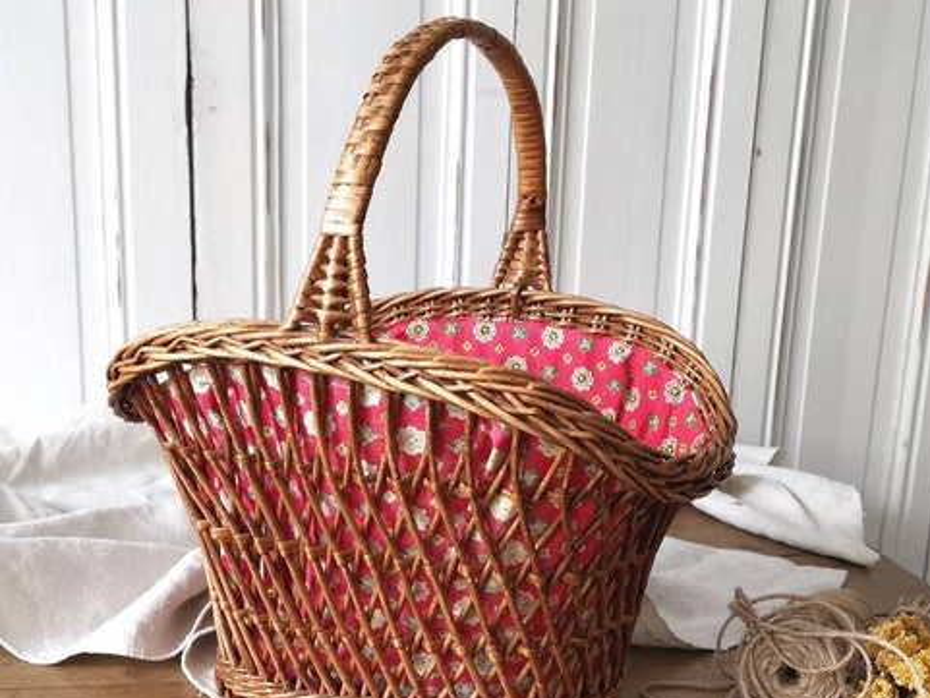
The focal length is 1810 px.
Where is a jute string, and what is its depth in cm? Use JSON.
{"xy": [793, 681], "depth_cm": 106.4}
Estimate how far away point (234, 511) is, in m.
0.96
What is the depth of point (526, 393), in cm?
87.9
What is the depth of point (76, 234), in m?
1.45
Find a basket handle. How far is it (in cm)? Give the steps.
Pixel: (364, 161)
Endpoints: (318, 331), (515, 49)
Size in pixels = √((515 - 318)² + (331 - 49)²) = 344 px
Physical size ≈ 17.9 cm
Depth = focal length · physical size / size in pixels = 1810 · 17.9 / 344 = 94.2 cm
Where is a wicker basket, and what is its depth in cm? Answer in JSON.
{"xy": [428, 472], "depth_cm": 90.5}
